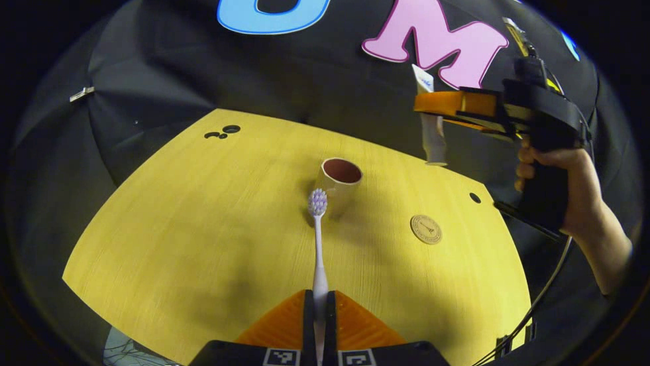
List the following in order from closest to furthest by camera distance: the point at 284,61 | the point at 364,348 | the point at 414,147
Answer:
the point at 364,348
the point at 284,61
the point at 414,147

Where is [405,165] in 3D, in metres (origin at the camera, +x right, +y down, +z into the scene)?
(0.265, -0.069, 0.661)

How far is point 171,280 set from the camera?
21.7 centimetres

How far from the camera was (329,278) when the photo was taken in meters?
0.298

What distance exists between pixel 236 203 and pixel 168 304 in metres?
0.239

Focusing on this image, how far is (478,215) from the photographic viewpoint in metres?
0.561

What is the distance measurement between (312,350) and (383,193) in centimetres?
47.6

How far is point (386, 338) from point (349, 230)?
1.051ft

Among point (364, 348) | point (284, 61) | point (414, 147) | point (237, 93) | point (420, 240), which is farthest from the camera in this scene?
point (414, 147)

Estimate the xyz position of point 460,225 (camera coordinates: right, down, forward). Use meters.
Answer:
(0.380, 0.124, 0.493)

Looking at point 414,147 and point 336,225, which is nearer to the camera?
point 336,225

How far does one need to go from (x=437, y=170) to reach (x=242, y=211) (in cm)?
67.7

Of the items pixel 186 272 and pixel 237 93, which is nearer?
pixel 186 272

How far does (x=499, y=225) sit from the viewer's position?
0.562 m

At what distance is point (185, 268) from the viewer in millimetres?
241

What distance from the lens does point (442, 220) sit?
0.485 metres

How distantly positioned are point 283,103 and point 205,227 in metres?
0.468

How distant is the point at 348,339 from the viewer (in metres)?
0.070

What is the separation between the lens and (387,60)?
428 millimetres

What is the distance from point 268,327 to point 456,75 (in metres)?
0.635

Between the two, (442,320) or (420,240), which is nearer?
(442,320)

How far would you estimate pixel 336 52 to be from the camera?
1.420 ft

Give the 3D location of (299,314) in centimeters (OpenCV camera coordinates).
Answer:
(-1.4, 8.0, 9.3)
